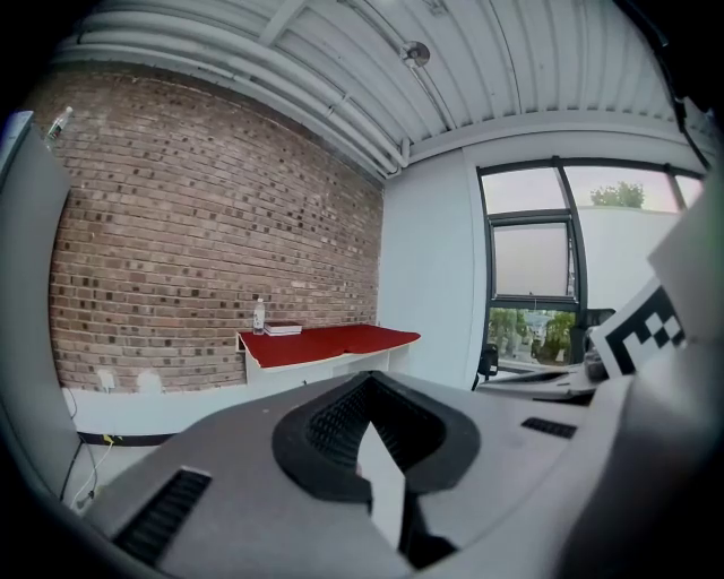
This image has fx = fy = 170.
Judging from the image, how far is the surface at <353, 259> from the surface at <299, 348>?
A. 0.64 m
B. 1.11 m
B.
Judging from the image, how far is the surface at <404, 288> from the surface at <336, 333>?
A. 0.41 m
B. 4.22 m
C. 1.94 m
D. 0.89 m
D.
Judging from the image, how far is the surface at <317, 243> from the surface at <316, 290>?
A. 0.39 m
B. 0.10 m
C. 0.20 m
A.
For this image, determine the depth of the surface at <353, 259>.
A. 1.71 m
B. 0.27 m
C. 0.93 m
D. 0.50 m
A.
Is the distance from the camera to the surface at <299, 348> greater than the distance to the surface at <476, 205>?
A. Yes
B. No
B.
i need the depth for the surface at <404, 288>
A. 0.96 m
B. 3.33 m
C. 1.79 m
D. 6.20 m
C.
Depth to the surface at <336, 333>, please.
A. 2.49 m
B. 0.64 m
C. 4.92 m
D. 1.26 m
D.
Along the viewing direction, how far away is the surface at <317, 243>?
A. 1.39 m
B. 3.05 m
A.
